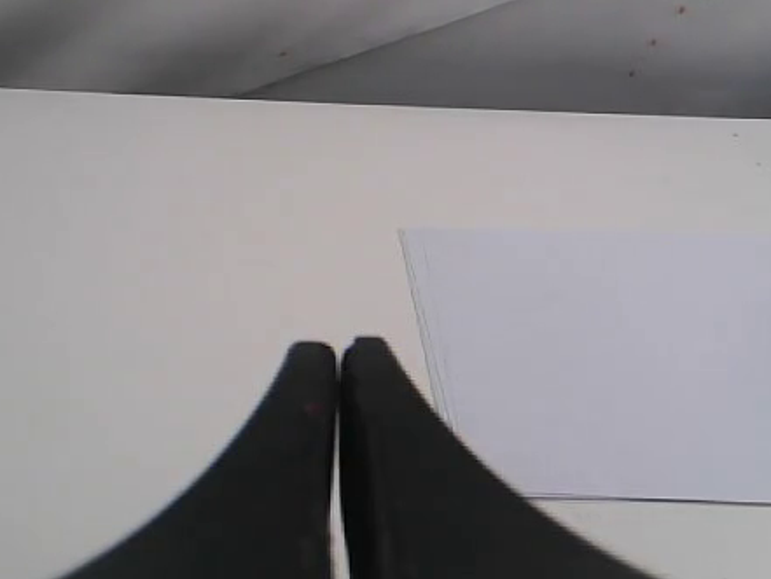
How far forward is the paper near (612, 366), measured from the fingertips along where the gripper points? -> Around 11.2 in
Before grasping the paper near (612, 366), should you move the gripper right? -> Yes
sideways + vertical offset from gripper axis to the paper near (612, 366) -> Right 5.5 in, then down 6.3 in
